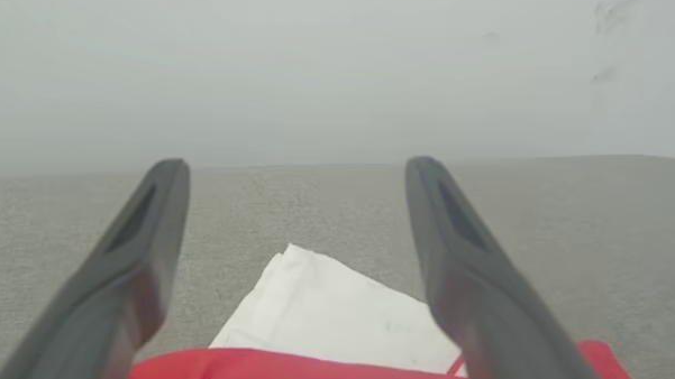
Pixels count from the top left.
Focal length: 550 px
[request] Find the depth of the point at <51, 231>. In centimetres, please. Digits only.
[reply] 33.8
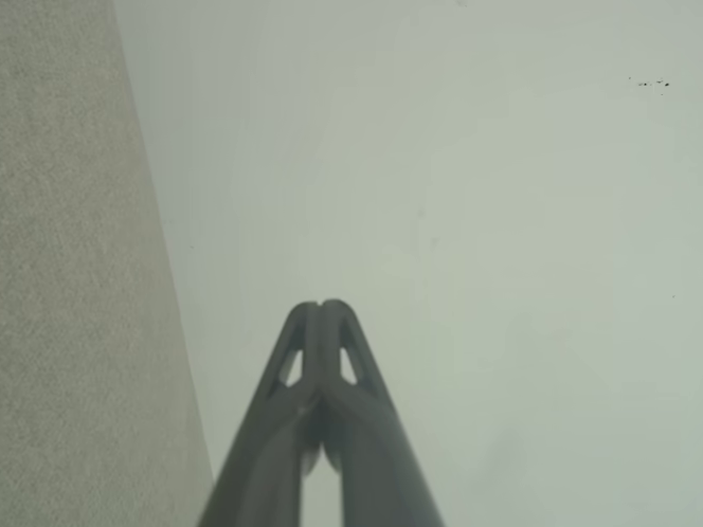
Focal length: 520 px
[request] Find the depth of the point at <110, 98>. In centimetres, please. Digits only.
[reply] 30.8
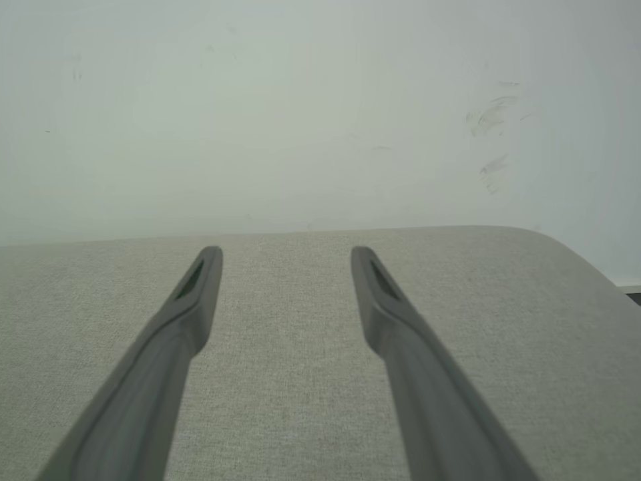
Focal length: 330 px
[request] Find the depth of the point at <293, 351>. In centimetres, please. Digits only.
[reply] 28.5
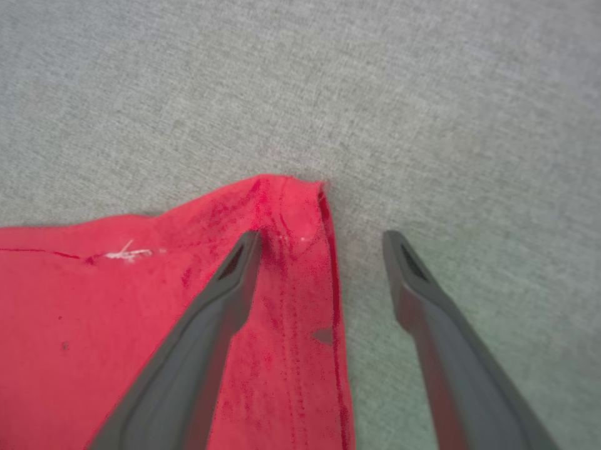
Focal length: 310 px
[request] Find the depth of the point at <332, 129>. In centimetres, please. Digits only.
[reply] 11.2
